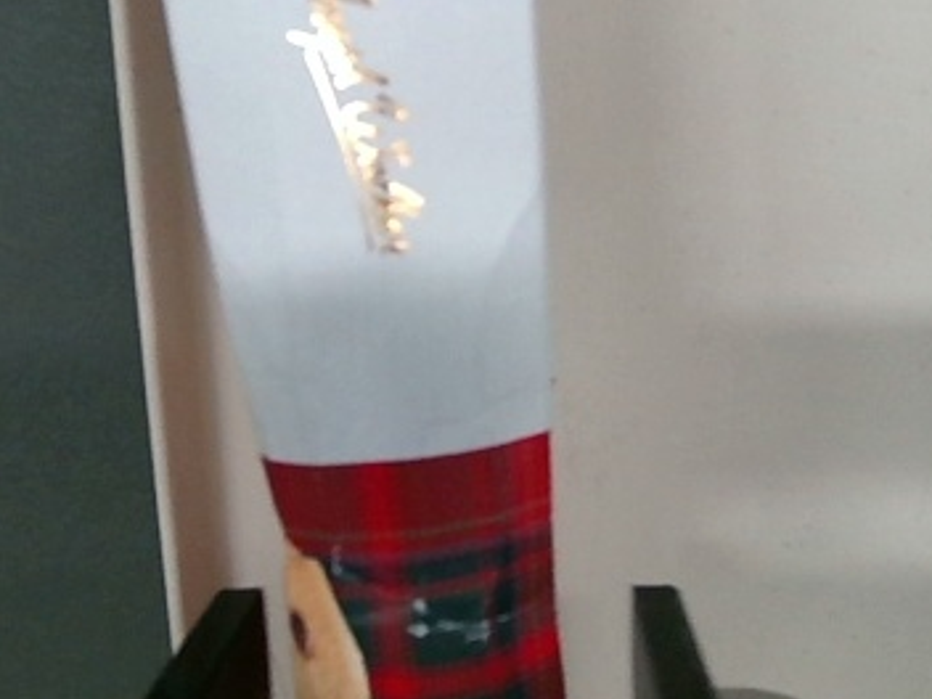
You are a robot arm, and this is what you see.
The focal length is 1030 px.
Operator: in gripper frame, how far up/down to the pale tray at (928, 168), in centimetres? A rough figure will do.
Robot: up: 7 centimetres
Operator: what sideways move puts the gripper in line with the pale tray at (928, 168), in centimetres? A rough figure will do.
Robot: right: 9 centimetres
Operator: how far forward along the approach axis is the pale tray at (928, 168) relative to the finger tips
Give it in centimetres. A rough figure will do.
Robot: 3 centimetres
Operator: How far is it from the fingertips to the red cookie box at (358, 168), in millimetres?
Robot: 88 millimetres
